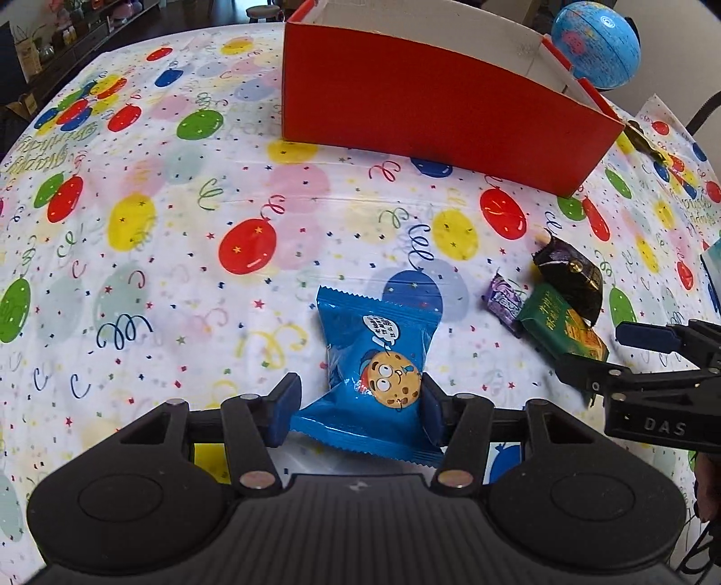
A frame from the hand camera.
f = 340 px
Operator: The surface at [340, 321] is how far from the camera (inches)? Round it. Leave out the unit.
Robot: 6
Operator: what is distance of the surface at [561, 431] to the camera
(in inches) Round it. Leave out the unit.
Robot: 3
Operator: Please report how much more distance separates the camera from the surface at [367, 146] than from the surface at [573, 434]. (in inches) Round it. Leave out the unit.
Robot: 7
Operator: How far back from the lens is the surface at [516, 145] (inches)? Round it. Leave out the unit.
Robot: 9
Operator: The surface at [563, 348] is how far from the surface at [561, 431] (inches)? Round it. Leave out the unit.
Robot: 5
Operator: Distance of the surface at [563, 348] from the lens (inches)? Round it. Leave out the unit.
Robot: 7
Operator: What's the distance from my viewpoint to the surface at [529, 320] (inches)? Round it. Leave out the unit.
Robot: 7
